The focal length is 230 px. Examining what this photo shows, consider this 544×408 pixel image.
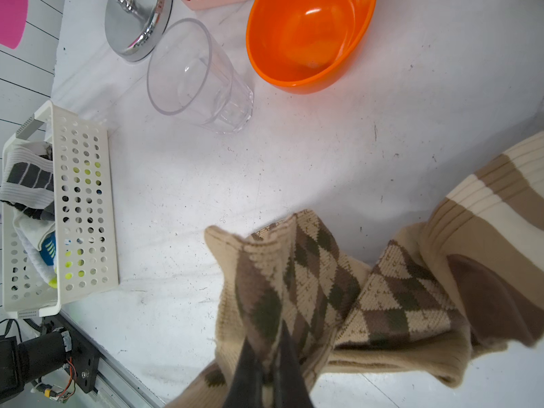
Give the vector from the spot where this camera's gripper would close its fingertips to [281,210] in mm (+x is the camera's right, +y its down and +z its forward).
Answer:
(12, -44, 157)

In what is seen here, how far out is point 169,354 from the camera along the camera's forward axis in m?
0.315

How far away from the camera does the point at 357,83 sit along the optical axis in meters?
0.225

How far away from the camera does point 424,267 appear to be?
0.185 m

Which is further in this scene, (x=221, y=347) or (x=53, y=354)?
(x=53, y=354)

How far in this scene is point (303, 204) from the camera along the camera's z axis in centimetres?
24.2

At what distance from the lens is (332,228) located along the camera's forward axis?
0.746 feet

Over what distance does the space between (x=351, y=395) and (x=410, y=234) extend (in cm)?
14.9

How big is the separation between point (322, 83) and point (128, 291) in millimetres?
393

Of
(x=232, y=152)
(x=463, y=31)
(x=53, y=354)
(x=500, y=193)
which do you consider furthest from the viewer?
(x=53, y=354)

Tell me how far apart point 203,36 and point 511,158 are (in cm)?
26.3

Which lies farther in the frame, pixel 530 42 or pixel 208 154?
pixel 208 154

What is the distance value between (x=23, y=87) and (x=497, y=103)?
2.822 feet

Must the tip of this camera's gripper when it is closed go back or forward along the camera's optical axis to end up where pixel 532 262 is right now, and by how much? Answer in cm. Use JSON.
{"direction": "forward", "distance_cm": 5.0}

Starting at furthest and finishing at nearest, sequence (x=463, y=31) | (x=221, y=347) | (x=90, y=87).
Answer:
(x=90, y=87) > (x=463, y=31) > (x=221, y=347)

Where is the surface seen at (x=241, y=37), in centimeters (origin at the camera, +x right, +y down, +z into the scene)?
(-3.9, -19.7, 28.9)

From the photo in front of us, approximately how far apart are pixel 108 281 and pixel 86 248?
0.059m

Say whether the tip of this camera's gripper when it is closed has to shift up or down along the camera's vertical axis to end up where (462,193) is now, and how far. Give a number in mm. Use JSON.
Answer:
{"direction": "up", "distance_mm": 58}

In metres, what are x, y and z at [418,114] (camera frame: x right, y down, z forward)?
(0.127, -0.073, 0.202)

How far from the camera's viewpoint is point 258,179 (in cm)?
26.7

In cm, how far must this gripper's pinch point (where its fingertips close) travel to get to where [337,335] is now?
11.2

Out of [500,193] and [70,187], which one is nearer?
[500,193]

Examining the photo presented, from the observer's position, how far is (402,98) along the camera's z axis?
0.207 meters

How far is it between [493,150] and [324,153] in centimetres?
13.0

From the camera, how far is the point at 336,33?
0.722 ft

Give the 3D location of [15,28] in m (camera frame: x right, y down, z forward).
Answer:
(-0.322, -0.205, 0.277)

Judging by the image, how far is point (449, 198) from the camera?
18.0cm
